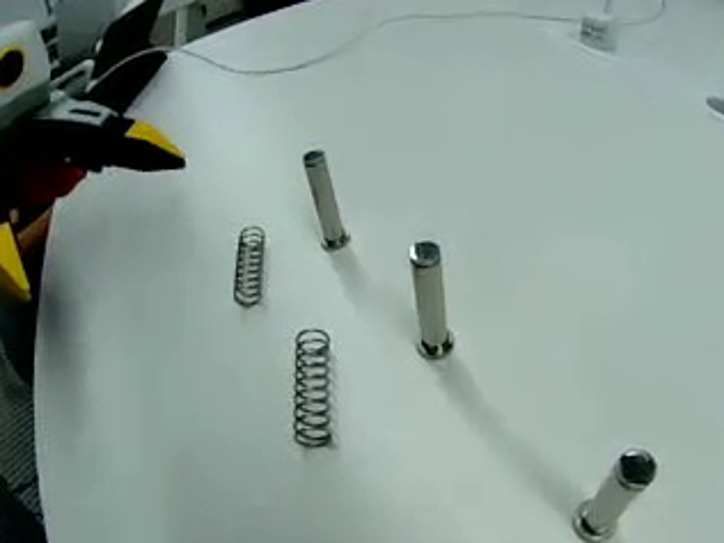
Q1. I'm trying to figure out if the point at (262,331) or the point at (631,129) is closer to the camera. Which?
A1. the point at (262,331)

Q2. How far does the camera sit from the point at (578,106)? A rough figure will do. Write numbers in words.
A2. thirty-six centimetres

Q3. Distance, the point at (395,225) to the point at (578,106)? A rough figure will do. Write numbers in words.
A3. twenty-one centimetres

Q4. Tell me whether the point at (244,46) is closer to the camera than the point at (285,319).
A4. nope

Q5. Checking: how far is the point at (395,225) from my camera right now? A rough figure will do. Write numbers in words.
A5. twenty-eight centimetres

Q6. Please determine how far apart the point at (244,46) and the point at (129,372) are. A rough figure will do. Write numbers in words.
A6. fifty-four centimetres

